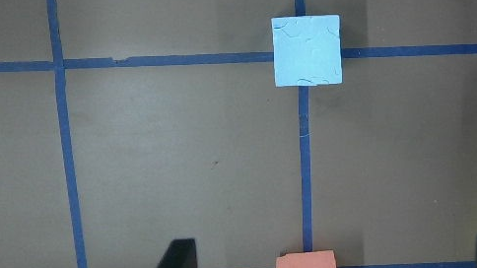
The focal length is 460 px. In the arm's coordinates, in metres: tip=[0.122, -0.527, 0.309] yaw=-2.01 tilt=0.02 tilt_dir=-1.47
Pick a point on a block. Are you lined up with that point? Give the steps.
Block: pixel (307, 47)
Spot straight below the gripper: (308, 106)
Gap right in the picture ≈ 0.000 m
Gap up in the picture ≈ 0.062 m
Picture right, in the arm's axes = (cos(yaw), sin(yaw)) = (cos(-2.01), sin(-2.01)) = (-0.425, -0.905)
Picture up, in the arm's axes = (-sin(yaw), cos(yaw)) = (0.905, -0.425)
Move = gap right × picture right + gap up × picture up = 0.000 × (-0.425, -0.905) + 0.062 × (0.905, -0.425) = (0.056, -0.026) m
New position = tip + move = (0.122, -0.527) + (0.056, -0.026) = (0.178, -0.553) m
Distance to move = √(0.056² + (-0.026)²) = 0.062 m
Lined up (within 0.02 m)? 0.062 ≥ 0.02, so no
